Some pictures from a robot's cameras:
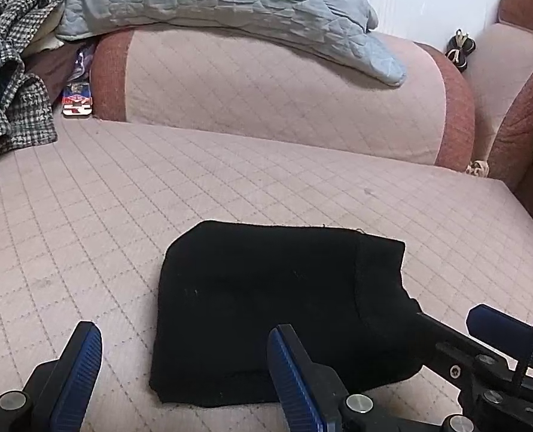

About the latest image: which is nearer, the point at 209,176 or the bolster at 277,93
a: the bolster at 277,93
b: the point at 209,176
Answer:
b
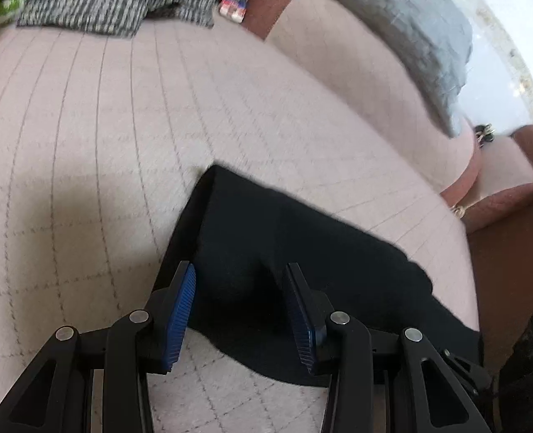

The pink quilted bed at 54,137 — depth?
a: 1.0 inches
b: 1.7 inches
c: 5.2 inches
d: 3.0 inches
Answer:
c
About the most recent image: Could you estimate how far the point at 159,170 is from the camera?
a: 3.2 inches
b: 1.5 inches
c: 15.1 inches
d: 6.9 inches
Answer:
d
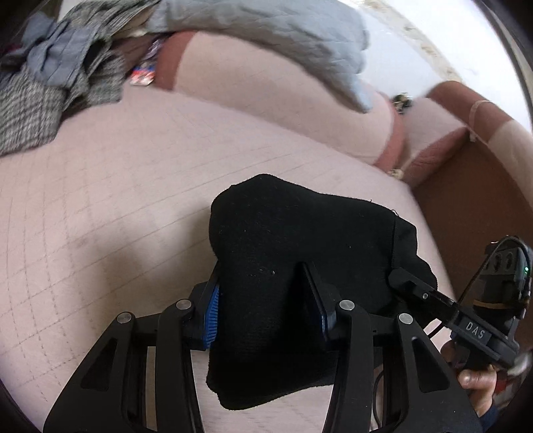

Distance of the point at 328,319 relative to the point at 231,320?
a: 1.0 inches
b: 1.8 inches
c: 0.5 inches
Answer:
b
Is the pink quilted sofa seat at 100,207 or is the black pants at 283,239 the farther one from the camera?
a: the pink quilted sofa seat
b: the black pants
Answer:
a
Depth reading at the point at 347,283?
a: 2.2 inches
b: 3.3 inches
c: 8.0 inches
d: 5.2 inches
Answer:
d
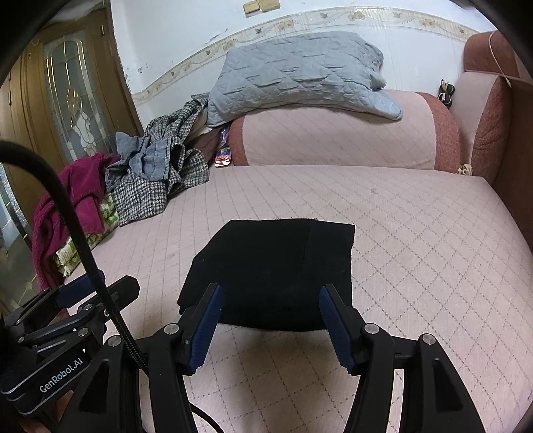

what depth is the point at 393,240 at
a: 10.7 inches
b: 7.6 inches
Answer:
a
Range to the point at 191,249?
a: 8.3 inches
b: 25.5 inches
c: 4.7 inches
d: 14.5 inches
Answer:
d
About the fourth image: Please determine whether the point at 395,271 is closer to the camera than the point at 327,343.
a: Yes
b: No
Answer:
b
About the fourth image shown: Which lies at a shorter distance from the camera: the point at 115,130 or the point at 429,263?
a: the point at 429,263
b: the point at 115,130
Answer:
a
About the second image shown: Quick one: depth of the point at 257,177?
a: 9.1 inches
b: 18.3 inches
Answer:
a
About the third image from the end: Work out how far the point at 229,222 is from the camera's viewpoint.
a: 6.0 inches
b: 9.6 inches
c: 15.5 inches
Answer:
a
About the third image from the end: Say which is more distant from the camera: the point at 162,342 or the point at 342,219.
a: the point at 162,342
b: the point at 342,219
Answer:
b
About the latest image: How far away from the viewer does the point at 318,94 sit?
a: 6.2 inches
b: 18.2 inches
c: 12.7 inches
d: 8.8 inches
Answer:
b
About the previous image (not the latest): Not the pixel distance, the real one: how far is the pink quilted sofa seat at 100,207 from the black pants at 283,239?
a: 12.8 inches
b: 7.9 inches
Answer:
b
